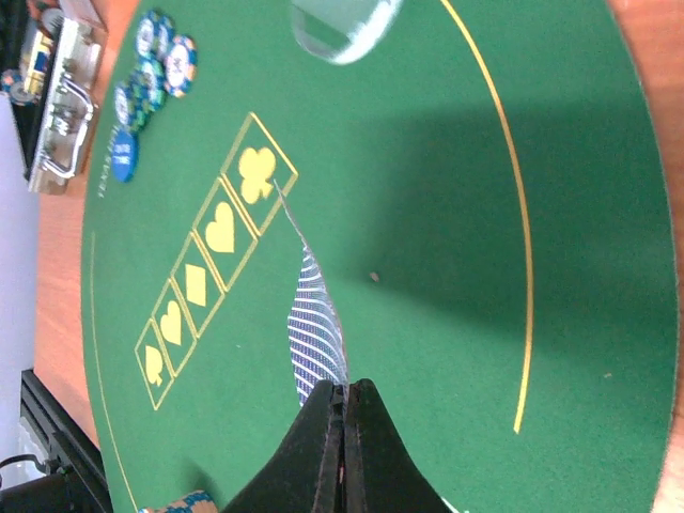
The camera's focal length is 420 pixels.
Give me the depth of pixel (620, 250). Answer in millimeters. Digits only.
114
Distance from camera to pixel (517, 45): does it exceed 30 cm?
Nope
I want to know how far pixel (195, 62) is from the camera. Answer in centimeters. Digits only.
27.4
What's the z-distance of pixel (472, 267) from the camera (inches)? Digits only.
5.6
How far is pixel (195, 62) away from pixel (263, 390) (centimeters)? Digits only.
21.3
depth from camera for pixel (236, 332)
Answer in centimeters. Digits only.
23.9
